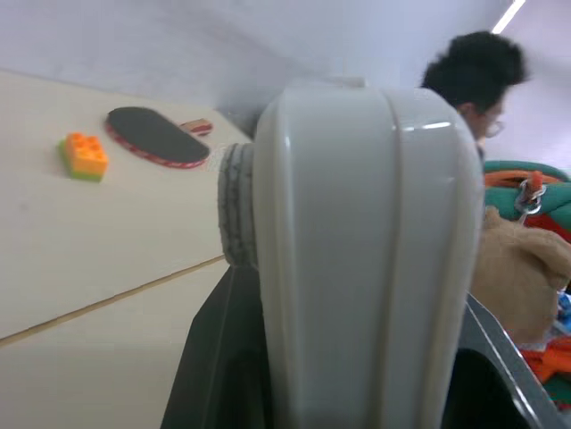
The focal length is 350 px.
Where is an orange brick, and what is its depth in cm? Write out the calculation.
Pixel: (82, 154)
Endpoints: (66, 153), (104, 153)
Size in pixels = 104 - 66 = 38 px
True size ≈ 3.6 cm
Distance from the camera = focal length * true size / size in pixels = 350 * 3.6 / 38 = 33.2 cm
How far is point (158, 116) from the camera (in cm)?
51.3
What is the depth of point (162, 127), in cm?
49.8
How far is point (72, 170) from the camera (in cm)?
32.8
